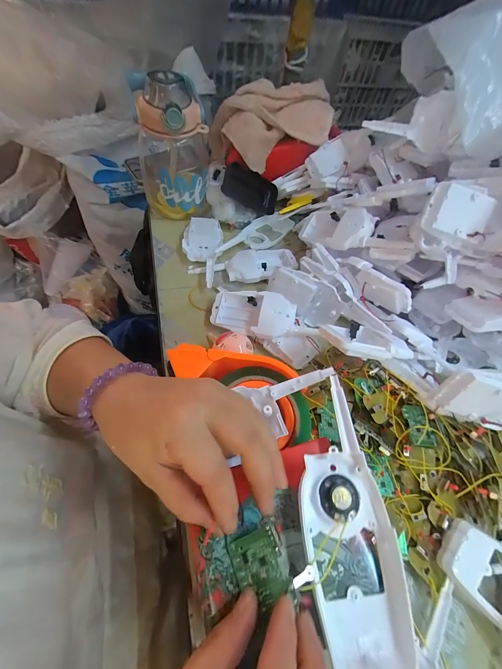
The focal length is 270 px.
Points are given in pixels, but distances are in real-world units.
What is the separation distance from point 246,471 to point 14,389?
0.232 meters

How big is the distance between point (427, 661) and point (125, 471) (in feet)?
1.077

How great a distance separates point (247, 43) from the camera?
0.743 meters

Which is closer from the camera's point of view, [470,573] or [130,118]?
[470,573]

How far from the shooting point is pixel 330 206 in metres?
0.406

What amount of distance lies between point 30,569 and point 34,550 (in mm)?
11

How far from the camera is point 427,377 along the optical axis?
0.307 meters

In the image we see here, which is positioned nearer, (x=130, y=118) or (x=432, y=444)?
(x=432, y=444)

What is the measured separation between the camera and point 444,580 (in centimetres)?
24.2

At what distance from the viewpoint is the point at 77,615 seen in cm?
21.6

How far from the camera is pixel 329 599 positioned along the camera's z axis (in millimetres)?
166

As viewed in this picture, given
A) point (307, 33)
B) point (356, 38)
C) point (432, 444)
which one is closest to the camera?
point (432, 444)

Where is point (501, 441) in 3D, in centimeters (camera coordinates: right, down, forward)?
(28.0, 11.9, 30.2)

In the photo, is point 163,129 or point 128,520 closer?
point 128,520

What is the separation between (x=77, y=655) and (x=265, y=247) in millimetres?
491

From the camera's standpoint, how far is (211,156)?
57.8cm

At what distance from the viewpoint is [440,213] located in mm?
289

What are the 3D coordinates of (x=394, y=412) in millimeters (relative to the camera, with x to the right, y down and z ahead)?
(163, 88, 309)

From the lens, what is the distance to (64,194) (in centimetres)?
86.1

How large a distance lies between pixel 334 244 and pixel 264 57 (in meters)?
0.759

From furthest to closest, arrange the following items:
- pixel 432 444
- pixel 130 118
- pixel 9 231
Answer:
1. pixel 9 231
2. pixel 130 118
3. pixel 432 444

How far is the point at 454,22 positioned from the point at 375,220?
22.8 cm

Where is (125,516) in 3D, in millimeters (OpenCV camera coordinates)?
(-142, 206, 306)
